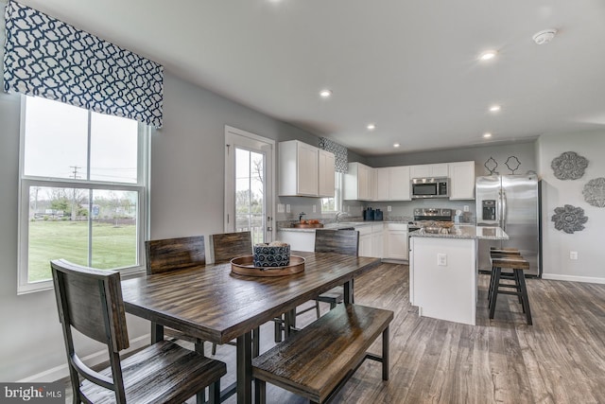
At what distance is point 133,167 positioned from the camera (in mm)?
2529

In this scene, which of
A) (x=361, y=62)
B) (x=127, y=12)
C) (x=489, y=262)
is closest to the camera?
(x=127, y=12)

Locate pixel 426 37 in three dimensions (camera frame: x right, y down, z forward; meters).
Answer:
(0.89, -1.18, 2.11)

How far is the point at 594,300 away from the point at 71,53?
5948 mm

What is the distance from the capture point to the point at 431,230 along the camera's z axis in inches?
137

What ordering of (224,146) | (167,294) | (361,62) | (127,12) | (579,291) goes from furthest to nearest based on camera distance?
1. (579,291)
2. (224,146)
3. (361,62)
4. (127,12)
5. (167,294)

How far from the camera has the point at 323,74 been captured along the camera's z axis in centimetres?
271

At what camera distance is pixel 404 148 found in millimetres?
6074

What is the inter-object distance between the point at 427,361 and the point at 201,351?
1663mm

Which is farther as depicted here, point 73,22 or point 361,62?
point 361,62

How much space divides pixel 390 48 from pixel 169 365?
8.15ft

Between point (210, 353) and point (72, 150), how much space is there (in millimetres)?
1855

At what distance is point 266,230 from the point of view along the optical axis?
3887 mm

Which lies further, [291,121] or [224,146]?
[291,121]

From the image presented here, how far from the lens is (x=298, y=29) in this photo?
2.03 meters

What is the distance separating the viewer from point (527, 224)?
16.0 ft

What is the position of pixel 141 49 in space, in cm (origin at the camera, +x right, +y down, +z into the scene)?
(-126, -119, 231)

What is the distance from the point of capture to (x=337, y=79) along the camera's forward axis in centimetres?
283

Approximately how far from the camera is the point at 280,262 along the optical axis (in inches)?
69.7

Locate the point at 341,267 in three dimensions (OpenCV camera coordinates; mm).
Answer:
(256, 425, 1918)

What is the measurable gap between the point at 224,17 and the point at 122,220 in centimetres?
176

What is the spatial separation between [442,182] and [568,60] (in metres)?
3.62

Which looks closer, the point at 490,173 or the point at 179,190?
the point at 179,190
